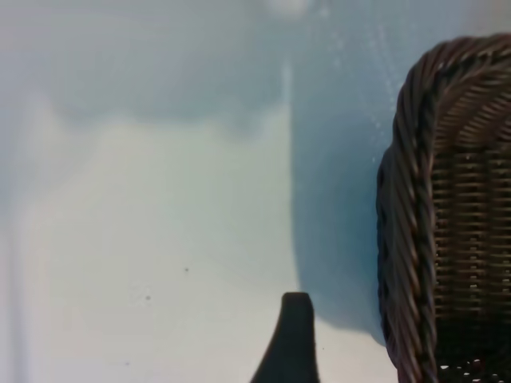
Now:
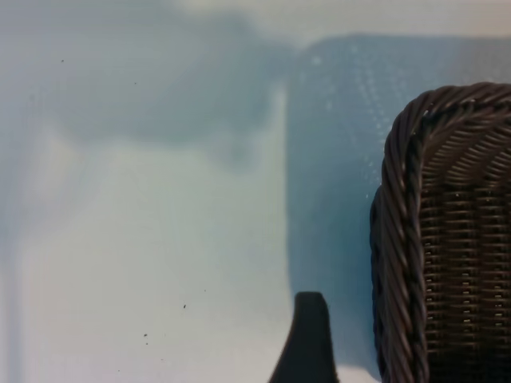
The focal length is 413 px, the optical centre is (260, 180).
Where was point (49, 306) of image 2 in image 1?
[44, 269]
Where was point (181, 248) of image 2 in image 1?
[180, 212]
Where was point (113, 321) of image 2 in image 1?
[111, 286]
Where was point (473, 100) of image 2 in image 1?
[490, 52]
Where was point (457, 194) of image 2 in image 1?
[467, 156]
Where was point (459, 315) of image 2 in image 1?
[466, 280]
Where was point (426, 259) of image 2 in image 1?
[434, 223]
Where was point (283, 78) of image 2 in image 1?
[287, 32]
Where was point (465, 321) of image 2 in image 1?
[471, 286]
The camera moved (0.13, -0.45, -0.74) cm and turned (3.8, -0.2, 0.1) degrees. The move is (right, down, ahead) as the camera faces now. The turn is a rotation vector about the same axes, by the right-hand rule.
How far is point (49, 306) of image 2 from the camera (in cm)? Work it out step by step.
Match in image 1: (44, 269)
Lens distortion: small
Without the rotation = (44, 269) rotated by (-3.8, 0.2, -0.1) degrees = (42, 298)
Shift in y = 298 - 306 = -8 px, too small to triangulate
Depth by eye ~ 16.3 cm
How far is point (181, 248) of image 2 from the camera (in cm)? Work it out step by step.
Match in image 1: (180, 212)
Lens distortion: small
Without the rotation = (180, 212) rotated by (-3.8, 0.2, -0.1) degrees = (181, 240)
Shift in y = 240 - 248 = -8 px, too small to triangulate
Depth by eye ~ 17.0 cm
